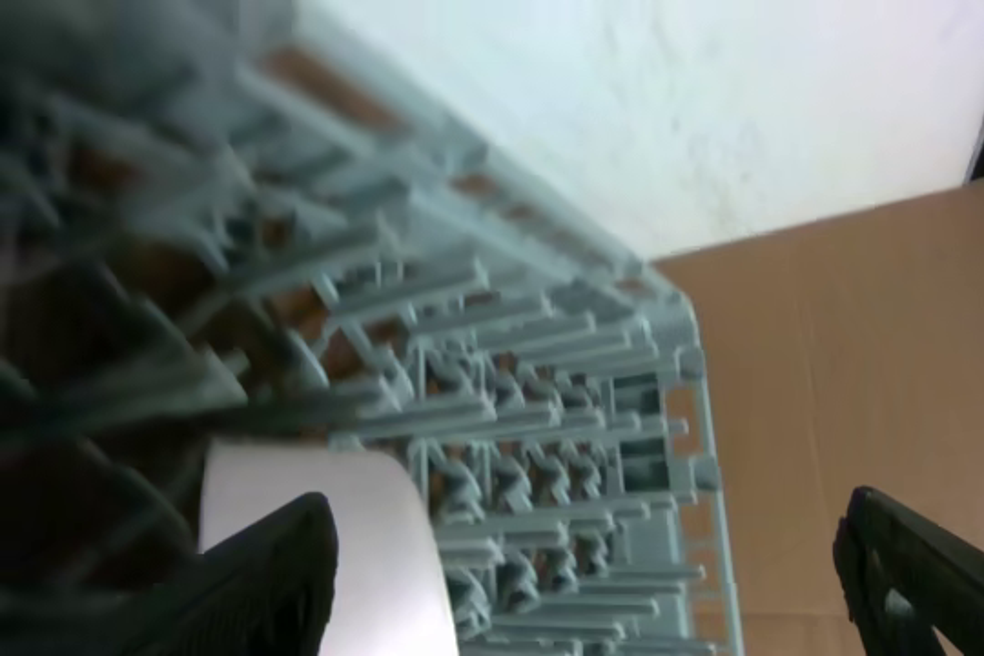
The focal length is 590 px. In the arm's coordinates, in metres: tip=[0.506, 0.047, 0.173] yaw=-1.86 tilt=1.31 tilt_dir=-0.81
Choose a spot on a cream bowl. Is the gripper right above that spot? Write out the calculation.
Cream bowl: pixel (387, 565)
Spot straight below the gripper: (44, 600)
Offset right in the image ≈ 0.025 m
Offset up in the image ≈ 0.005 m
Image right, in the arm's axes = (cos(yaw), sin(yaw)) = (cos(-1.86), sin(-1.86)) = (-0.285, -0.958)
Image up, in the arm's axes = (-sin(yaw), cos(yaw)) = (0.958, -0.285)
Move = offset right * image right + offset up * image up = 0.025 * (-0.285, -0.958) + 0.005 * (0.958, -0.285) = (-0.002, -0.025) m
Goal = tip + move = (0.506, 0.047) + (-0.002, -0.025) = (0.504, 0.022) m
Distance to move = sqrt((-0.002)^2 + (-0.025)^2) = 0.025 m
Lined up (within 0.02 m)? 0.025 >= 0.02, so no
